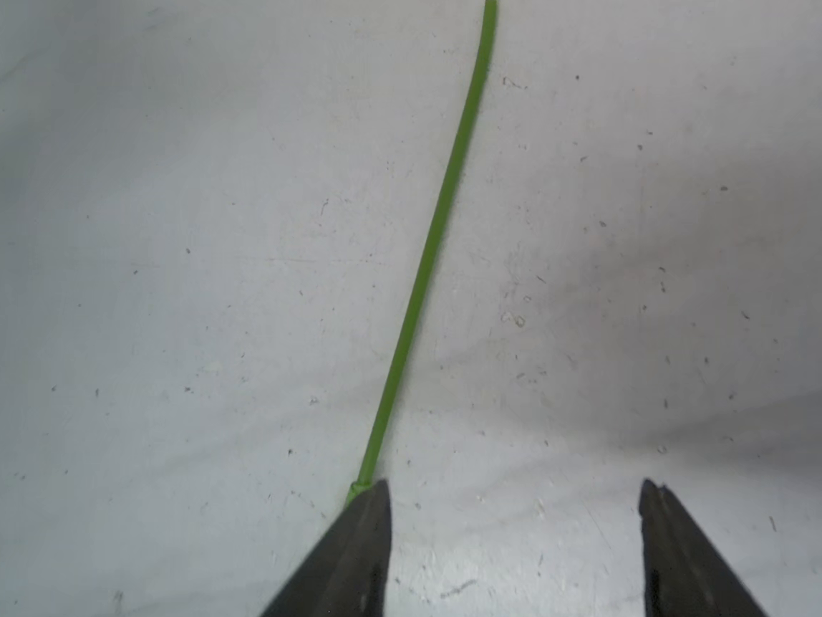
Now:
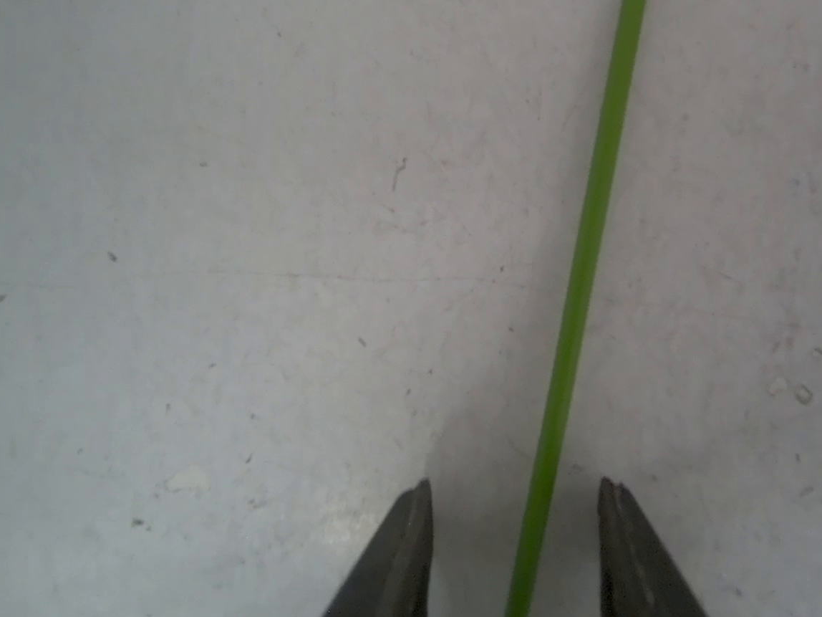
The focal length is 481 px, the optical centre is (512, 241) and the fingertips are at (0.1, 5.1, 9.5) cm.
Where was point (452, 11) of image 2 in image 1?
[354, 124]
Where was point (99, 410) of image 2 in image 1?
[174, 329]
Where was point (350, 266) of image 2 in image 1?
[298, 254]
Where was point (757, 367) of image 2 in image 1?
[496, 307]
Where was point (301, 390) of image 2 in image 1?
[270, 318]
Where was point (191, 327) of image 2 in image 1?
[221, 286]
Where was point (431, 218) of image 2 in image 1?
[338, 229]
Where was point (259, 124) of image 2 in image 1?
[260, 182]
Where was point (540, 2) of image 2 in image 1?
[396, 118]
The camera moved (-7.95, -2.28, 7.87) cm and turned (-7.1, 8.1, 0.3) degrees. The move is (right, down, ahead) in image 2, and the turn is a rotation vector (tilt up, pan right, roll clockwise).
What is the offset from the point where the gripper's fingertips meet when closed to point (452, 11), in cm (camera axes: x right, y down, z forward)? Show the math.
Match in image 1: (354, 124)
Lens distortion: small
Corrected for the turn = (354, 124) rotated by (7.1, -8.1, -0.3) degrees = (265, 50)
Disparity in x = 265 − 452 = -187 px
Pixels from centre = 265 − 512 = -247 px
Depth = (focal length × move right − pixels from centre × move ahead) ÷ disparity = (481 × (-7.95) − (-247) × 7.87) ÷ (-187) = (-3823.95 − (-1943.89)) ÷ (-187) = -1880.06 ÷ (-187) = 10.1 cm
Right of the camera ≈ -1.3 cm
Down from the camera ≈ -4.5 cm
From the fingertips = (right, down, depth) − fingertips = (-1.3, -4.5, 10.1) − (0.1, 5.1, 9.5) = (-1.4, -9.6, 0.6) cm
Between the fingers? no
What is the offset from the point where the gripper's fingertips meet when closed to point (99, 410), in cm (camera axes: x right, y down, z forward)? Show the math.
Match in image 1: (174, 329)
Lens distortion: small
Corrected for the turn = (174, 329) rotated by (7.1, -8.1, -0.3) degrees = (68, 277)
Disparity in y = 277 − 410 = -133 px
Pixels from centre = 277 − 241 = 36 px
Depth = (focal length × move down − pixels from centre × move ahead) ÷ disparity = (481 × (-2.28) − 36 × 7.87) ÷ (-133) = (-1096.68 − 283.32) ÷ (-133) = -1380 ÷ (-133) = 10.4 cm
Right of the camera ≈ -9.0 cm
Down from the camera ≈ 3.4 cm
From the fingertips = (right, down, depth) − fingertips = (-9.0, 3.4, 10.4) − (0.1, 5.1, 9.5) = (-9.1, -1.7, 0.9) cm
Between the fingers? no
